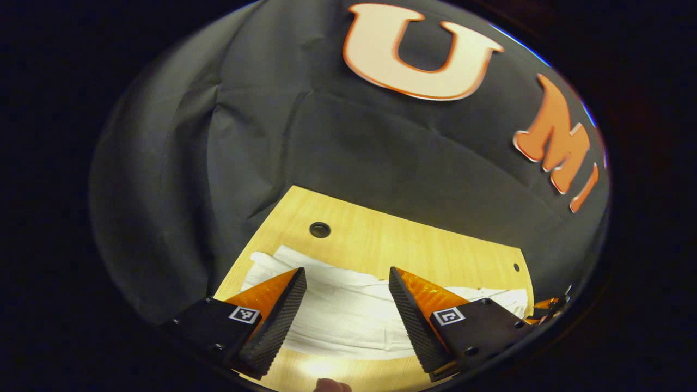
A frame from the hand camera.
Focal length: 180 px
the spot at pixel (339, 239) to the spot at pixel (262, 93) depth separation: 155 mm
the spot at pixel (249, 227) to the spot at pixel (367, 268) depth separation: 94 mm
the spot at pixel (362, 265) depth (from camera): 388 mm
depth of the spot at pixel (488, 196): 380 mm
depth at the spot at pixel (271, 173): 441 mm
